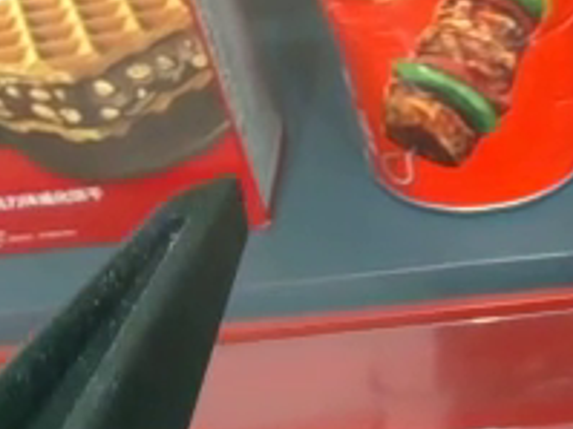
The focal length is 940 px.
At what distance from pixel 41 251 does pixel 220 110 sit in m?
0.061

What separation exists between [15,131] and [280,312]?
7.3 centimetres

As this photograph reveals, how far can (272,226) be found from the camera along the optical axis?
0.836 ft

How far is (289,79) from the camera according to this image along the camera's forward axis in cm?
30.2

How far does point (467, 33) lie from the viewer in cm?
21.8

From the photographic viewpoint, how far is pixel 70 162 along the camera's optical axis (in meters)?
0.244

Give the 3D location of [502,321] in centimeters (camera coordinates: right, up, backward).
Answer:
(5.1, -2.5, -21.8)

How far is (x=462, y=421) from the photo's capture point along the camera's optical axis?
0.758 ft

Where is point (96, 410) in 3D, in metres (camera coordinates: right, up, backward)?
(-0.017, -0.018, -0.093)

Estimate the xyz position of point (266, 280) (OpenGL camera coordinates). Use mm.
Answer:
(-4, -16, -241)

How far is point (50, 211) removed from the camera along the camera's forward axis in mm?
253

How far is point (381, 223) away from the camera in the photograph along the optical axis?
24.6 centimetres

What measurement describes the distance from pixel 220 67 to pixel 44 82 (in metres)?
0.038

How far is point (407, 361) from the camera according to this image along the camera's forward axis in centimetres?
22.7

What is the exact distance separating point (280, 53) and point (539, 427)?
148mm

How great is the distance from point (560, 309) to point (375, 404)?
52mm

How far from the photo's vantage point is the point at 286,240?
0.819 feet
